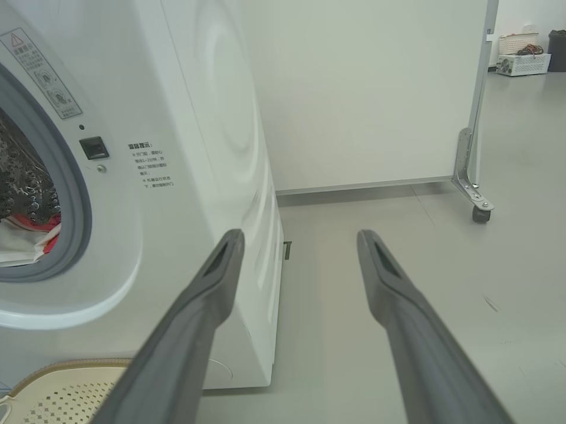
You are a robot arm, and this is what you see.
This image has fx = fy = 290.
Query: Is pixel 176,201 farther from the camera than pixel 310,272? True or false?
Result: False.
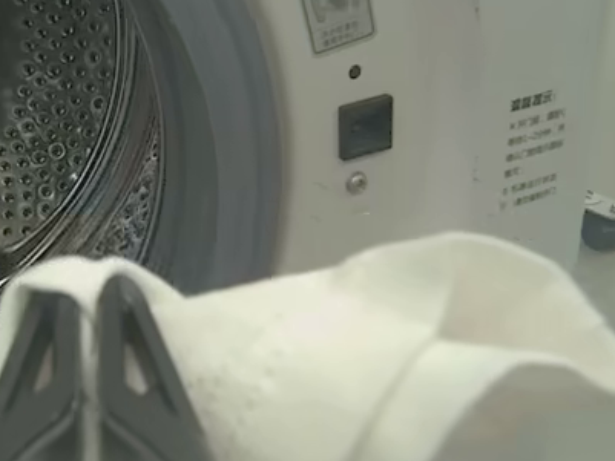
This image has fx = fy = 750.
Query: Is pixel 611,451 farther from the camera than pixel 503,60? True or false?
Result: True.
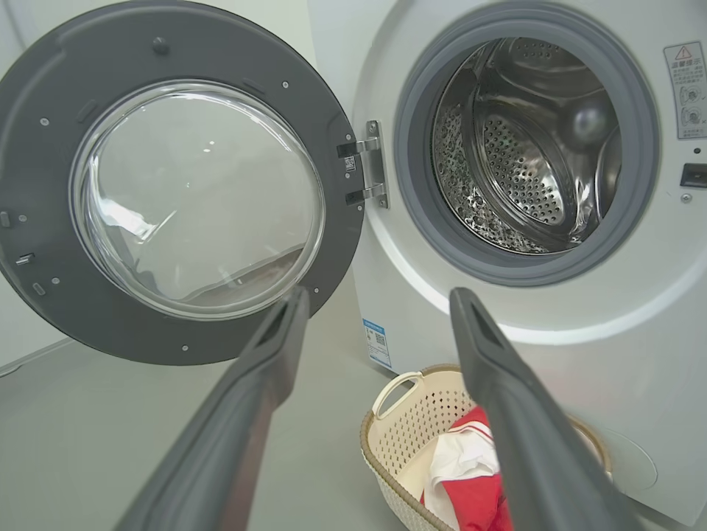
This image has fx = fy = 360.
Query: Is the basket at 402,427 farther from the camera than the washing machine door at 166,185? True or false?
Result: True.
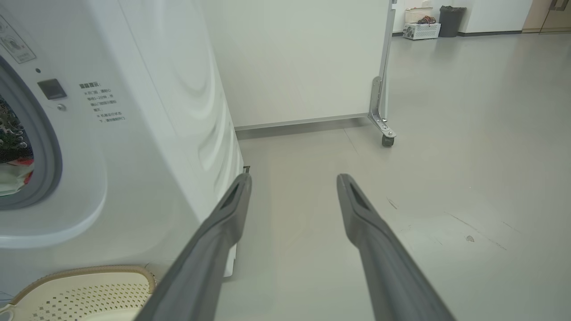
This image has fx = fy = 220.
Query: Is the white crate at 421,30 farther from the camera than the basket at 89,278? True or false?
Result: True.
